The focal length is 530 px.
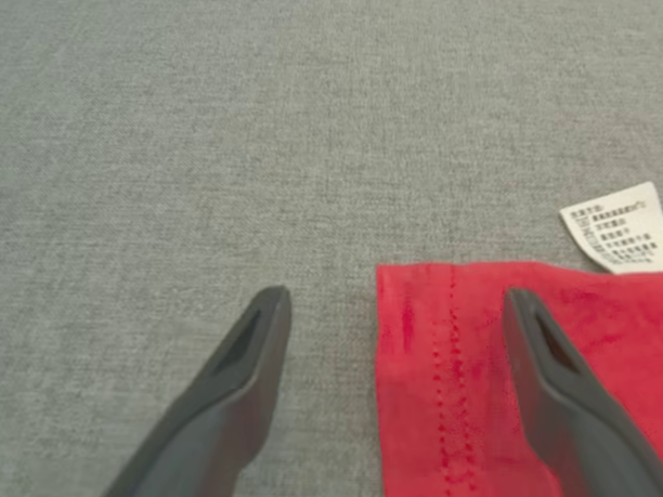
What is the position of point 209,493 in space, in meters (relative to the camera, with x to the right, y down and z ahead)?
(-0.016, 0.032, 0.070)

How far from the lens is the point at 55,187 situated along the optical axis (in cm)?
16.2

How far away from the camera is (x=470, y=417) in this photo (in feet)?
0.353

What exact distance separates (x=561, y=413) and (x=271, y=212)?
9.7 cm

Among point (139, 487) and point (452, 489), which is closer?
point (139, 487)

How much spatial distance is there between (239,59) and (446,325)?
0.434ft

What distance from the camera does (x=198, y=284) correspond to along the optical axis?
13.6 centimetres

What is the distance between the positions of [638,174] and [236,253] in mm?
119

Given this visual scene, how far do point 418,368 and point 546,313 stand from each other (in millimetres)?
33

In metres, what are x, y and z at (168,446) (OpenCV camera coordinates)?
(-0.021, 0.026, 0.071)

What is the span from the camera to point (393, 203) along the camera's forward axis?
0.149 metres

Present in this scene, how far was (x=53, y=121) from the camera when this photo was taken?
183 millimetres

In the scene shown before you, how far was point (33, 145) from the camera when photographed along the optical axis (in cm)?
17.6

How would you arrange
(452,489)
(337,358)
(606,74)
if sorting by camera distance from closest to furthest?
(452,489)
(337,358)
(606,74)

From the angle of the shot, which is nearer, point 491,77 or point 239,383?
point 239,383

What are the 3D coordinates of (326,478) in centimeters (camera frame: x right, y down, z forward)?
(-0.1, 4.6, 10.5)

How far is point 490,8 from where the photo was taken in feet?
0.717

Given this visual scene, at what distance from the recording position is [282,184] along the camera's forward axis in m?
0.156

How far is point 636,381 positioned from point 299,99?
133 mm

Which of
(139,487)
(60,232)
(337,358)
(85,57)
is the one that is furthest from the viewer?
(85,57)

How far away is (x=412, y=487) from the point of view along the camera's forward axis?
0.331ft

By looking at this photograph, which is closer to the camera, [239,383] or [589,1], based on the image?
[239,383]
